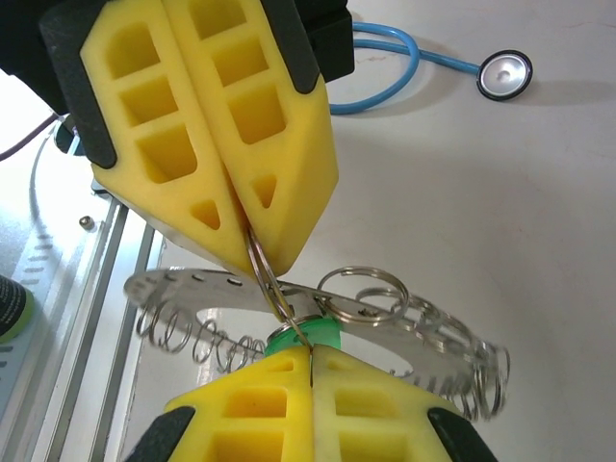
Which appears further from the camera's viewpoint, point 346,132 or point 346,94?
point 346,94

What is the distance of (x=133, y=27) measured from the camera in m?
0.080

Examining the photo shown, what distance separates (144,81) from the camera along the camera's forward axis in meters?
0.078

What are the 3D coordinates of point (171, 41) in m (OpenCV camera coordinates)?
(-0.028, -0.040, 0.079)

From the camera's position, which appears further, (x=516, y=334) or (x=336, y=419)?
(x=516, y=334)

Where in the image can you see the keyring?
(258,260)

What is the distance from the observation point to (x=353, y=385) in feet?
0.234

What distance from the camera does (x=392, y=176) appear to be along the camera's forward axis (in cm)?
31.7

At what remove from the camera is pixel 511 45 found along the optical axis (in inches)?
15.15

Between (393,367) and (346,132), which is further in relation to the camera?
(346,132)

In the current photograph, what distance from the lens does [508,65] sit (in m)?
0.340

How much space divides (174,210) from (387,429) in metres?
0.055

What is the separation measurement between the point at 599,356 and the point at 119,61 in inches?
11.26

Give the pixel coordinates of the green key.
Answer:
(303,336)

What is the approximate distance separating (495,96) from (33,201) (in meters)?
0.442

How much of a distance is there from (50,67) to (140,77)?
4.5 centimetres

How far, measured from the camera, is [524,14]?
0.408 m

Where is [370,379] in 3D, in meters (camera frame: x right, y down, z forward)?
(0.012, 0.029, 0.073)

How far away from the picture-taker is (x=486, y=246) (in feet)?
0.897
